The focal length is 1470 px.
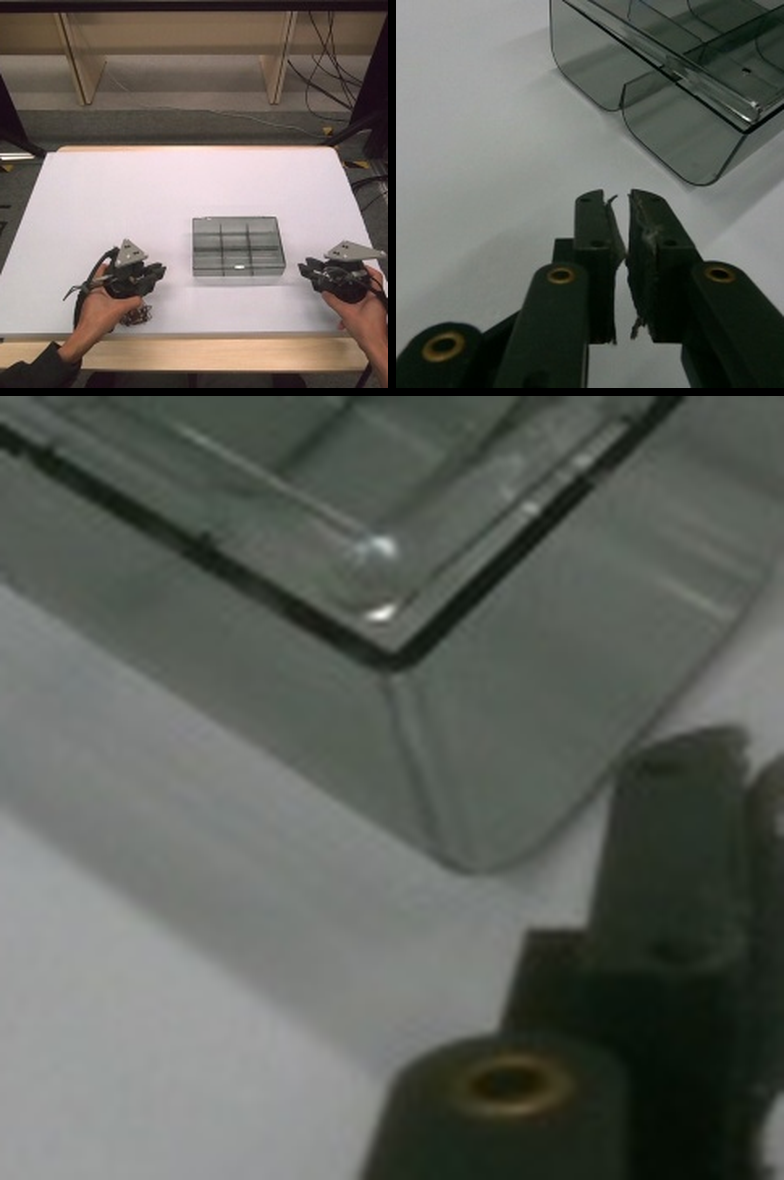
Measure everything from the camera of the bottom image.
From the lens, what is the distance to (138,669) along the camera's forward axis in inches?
7.09

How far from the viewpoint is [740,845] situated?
88mm

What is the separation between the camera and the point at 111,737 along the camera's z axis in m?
0.18

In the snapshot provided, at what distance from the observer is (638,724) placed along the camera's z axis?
0.540 ft

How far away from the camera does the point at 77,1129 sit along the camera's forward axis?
0.505 feet

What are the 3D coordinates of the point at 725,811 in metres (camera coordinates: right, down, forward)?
(0.021, 0.002, 0.091)

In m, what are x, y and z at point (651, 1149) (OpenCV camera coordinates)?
(0.013, 0.019, 0.075)

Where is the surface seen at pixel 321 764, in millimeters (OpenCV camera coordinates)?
(-7, -3, 163)

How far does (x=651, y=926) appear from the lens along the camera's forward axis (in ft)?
0.26

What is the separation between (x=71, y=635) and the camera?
18.5 centimetres

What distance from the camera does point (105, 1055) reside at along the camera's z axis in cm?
15.7

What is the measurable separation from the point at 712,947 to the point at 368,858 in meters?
0.09

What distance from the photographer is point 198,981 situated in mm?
160

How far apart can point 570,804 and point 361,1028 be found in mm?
33
